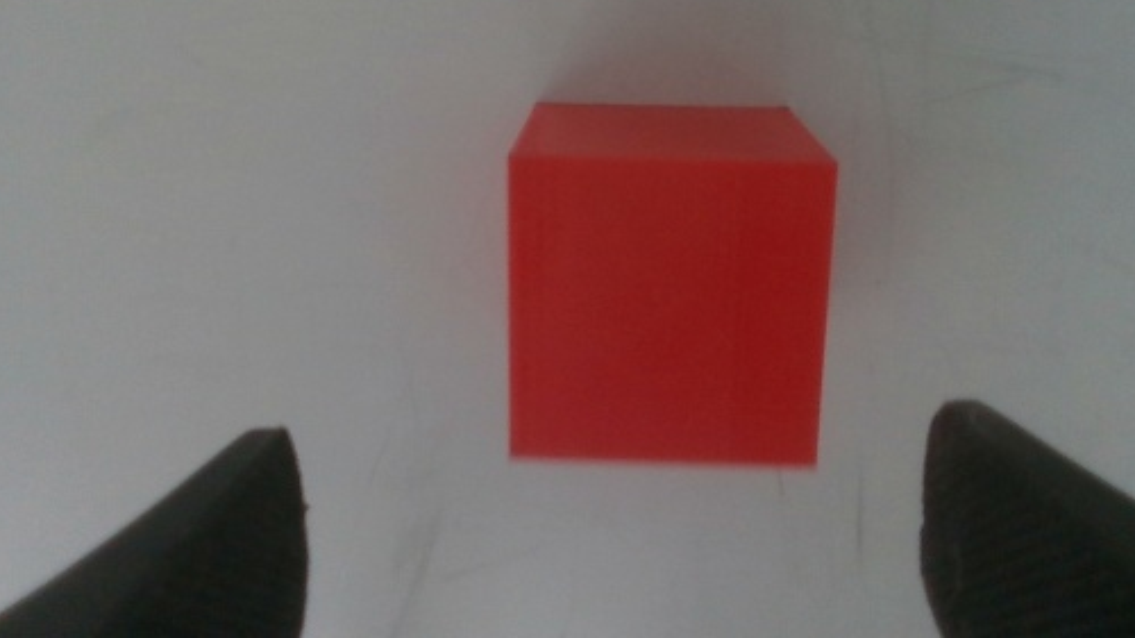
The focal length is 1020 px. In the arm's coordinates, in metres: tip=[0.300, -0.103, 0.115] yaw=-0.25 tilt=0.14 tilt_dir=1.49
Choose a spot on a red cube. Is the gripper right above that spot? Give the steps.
Red cube: pixel (668, 196)
Spot straight below the gripper: (628, 355)
Error right in the picture ≈ 0.007 m
Error up in the picture ≈ 0.025 m
Picture right, in the arm's axes = (cos(yaw), sin(yaw)) = (cos(-0.25), sin(-0.25)) = (0.969, -0.247)
Picture up, in the arm's axes = (-sin(yaw), cos(yaw)) = (0.247, 0.969)
Move = error right × picture right + error up × picture up = 0.007 × (0.969, -0.247) + 0.025 × (0.247, 0.969) = (0.013, 0.022) m
New position = tip + move = (0.300, -0.103) + (0.013, 0.022) = (0.313, -0.081) m
Length of the move = √(0.013² + 0.022²) = 0.026 m
Lined up (within 0.02 m)? 0.026 ≥ 0.02, so no
